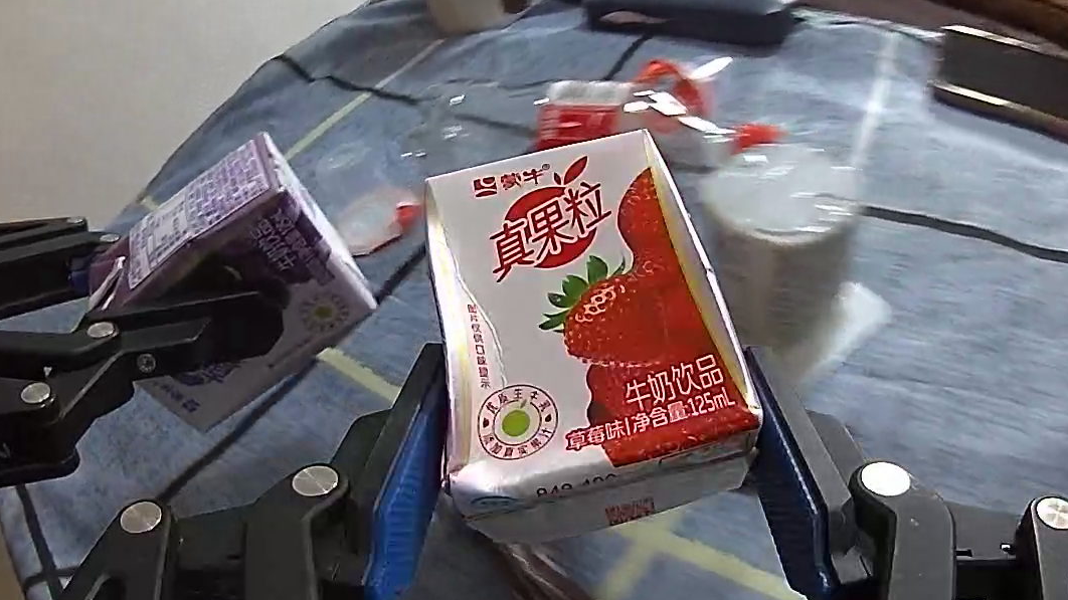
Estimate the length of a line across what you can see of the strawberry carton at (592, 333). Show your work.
Physical span ≈ 4.8 cm
Edge pixels: (448, 370), (722, 301)
Span in the image = √((722 − 448)² + (370 − 301)²) = 283 px
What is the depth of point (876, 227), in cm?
24.0
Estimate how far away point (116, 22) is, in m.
0.94
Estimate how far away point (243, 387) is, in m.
0.15
